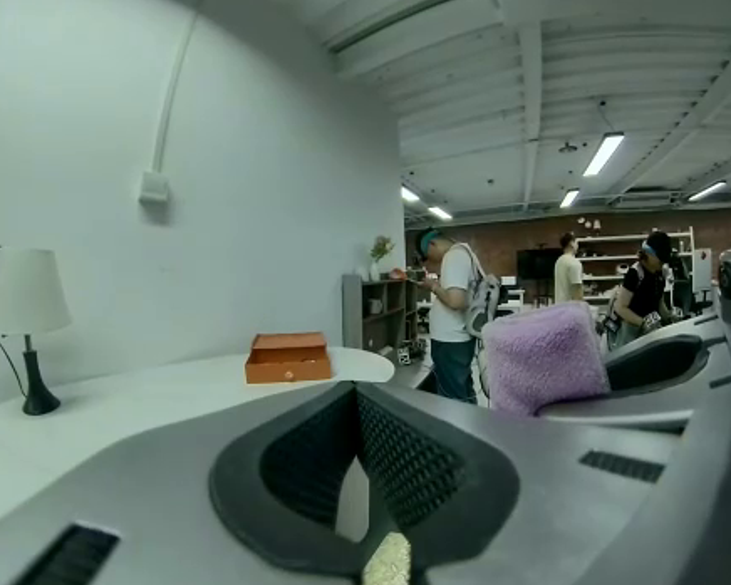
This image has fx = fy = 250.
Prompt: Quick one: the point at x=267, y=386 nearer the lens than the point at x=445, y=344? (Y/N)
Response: Y.

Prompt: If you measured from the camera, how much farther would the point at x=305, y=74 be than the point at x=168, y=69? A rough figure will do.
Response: The gap is 570 millimeters.

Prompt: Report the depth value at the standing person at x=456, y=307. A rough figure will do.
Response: I'd estimate 1433 millimeters.

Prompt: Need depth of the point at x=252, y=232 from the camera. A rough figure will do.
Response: Approximately 983 millimeters.

